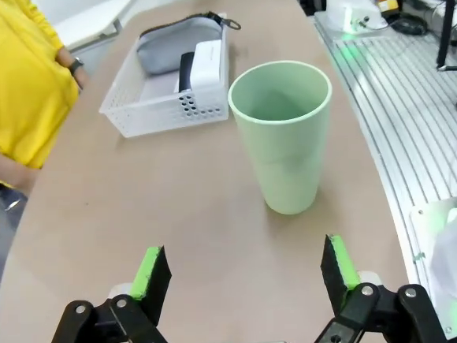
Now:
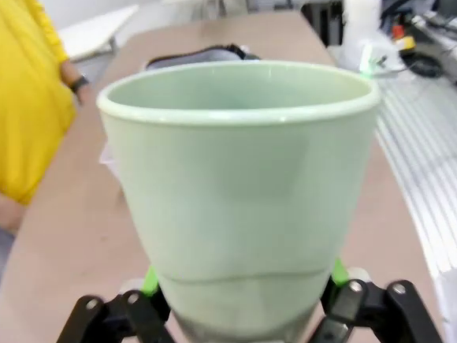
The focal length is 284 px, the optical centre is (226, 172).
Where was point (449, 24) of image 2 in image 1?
out of view
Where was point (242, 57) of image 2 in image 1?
[218, 22]
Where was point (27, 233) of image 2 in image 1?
[43, 182]
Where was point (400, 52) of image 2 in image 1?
[383, 13]
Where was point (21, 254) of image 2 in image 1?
[37, 199]
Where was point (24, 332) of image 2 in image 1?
[36, 260]
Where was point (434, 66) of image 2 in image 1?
[418, 25]
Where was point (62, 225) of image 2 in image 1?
[72, 172]
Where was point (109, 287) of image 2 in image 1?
[107, 212]
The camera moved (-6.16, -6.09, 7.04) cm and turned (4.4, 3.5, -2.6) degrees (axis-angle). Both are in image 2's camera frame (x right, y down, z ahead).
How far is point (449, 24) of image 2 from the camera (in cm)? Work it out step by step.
Same point in image 1: out of view, so can't triangulate
Depth by eye ≈ 76.4 cm
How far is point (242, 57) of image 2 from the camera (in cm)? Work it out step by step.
Same point in image 1: (218, 22)
Lens distortion: too large to triangulate
Depth by eye ≈ 46.6 cm
